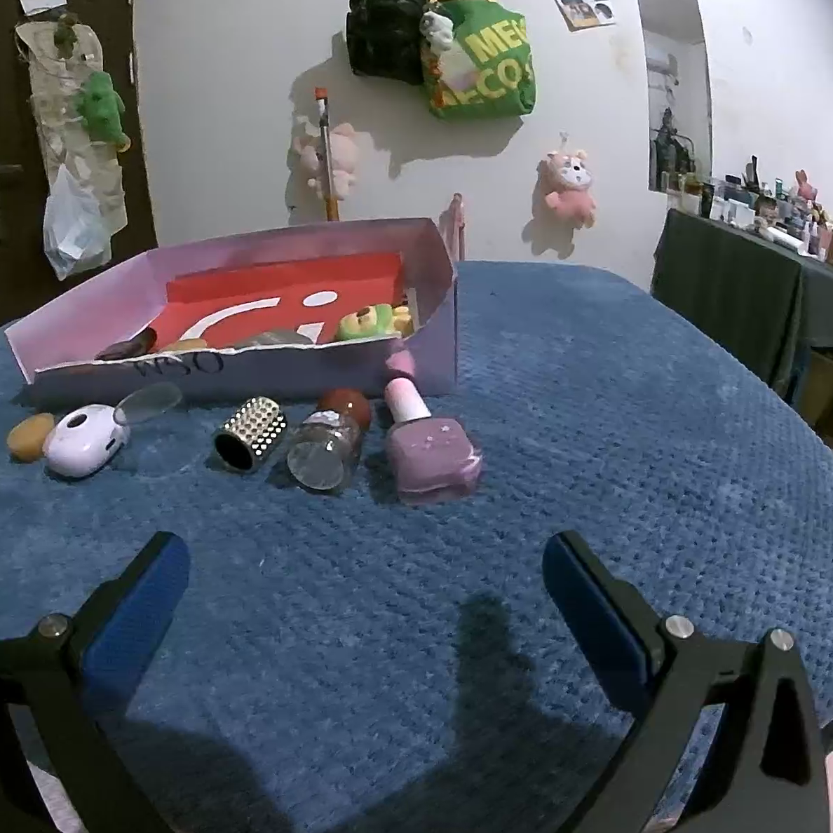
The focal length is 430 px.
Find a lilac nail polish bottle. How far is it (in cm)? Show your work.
Position in the image: (435, 461)
Edges: (387, 449), (462, 428)
Span in pixels = sqrt((462 - 387)**2 + (449 - 428)**2) = 78 px
True span ~ 3.2 cm
Distance = focal length * true span / span in pixels = 430 * 3.2 / 78 = 17.6 cm
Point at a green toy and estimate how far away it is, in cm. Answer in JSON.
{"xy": [100, 104], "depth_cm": 79.0}
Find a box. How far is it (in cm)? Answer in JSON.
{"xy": [57, 341], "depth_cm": 28.9}
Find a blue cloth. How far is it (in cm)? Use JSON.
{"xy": [364, 663], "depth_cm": 11.3}
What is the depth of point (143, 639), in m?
0.075
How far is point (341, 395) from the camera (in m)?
0.202
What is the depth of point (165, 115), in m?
1.113
